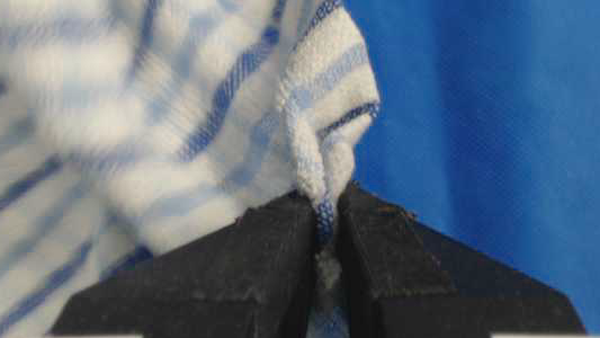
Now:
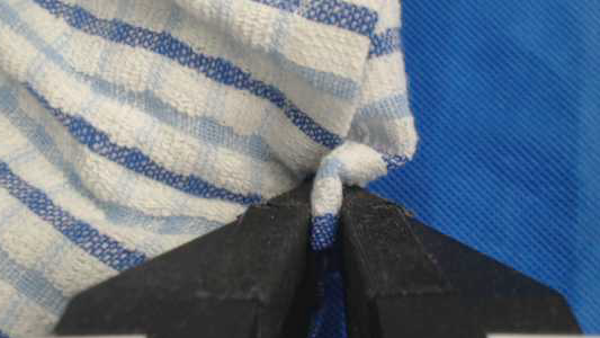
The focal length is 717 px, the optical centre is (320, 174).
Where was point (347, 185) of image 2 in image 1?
moved
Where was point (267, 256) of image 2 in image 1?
on the gripper
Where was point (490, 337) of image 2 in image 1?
on the gripper
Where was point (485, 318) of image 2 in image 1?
on the gripper
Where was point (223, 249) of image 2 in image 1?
on the gripper
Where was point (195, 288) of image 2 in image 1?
on the gripper
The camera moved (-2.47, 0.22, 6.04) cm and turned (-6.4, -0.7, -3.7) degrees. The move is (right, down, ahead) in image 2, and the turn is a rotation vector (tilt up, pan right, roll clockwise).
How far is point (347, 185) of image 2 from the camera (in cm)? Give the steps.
Same point in image 1: it moved, so can't triangulate
Estimated depth ≈ 13.9 cm
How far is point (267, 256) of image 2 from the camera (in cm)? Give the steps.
Same point in image 1: it moves with the camera, so can't triangulate
Estimated depth ≈ 9.8 cm
